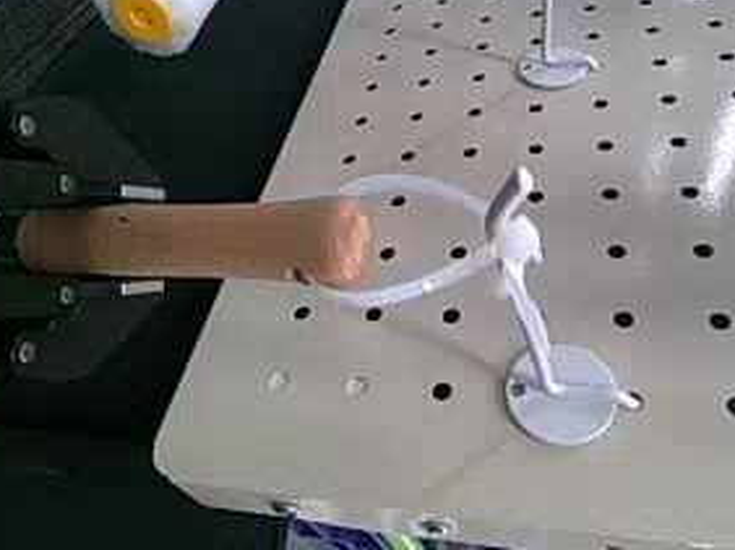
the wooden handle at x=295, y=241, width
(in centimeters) 1.4 centimeters.
